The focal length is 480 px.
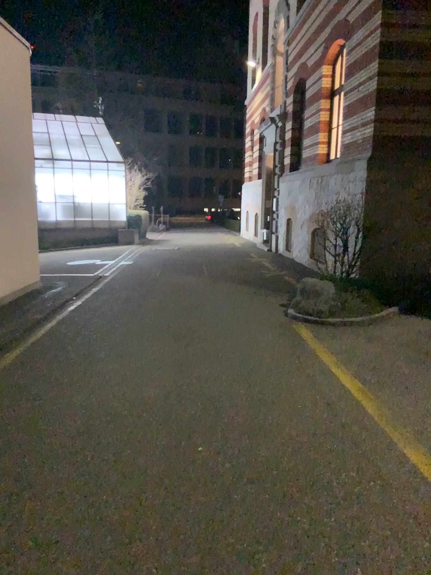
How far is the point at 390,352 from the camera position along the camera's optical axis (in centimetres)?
477

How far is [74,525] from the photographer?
2291 mm

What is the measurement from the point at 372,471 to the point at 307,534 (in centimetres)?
69

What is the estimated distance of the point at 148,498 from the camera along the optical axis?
98.2 inches

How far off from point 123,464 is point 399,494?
1.54m

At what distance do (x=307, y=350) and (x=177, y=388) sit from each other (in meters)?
1.58

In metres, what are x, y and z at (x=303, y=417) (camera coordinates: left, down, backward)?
(-0.63, 0.98, -3.41)

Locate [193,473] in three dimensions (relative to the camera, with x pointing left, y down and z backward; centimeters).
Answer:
(12, 110, -272)

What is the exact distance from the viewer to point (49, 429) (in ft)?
10.9

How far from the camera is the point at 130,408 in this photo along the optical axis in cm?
360

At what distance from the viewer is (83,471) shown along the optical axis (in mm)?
2766

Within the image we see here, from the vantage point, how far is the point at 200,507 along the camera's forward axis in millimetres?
2416

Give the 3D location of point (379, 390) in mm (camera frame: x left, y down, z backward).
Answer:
(-1334, 887, -3865)

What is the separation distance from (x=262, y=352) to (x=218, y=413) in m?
1.47

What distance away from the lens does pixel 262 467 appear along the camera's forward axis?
2.78m

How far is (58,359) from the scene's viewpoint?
15.5 ft

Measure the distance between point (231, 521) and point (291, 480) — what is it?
0.49 m
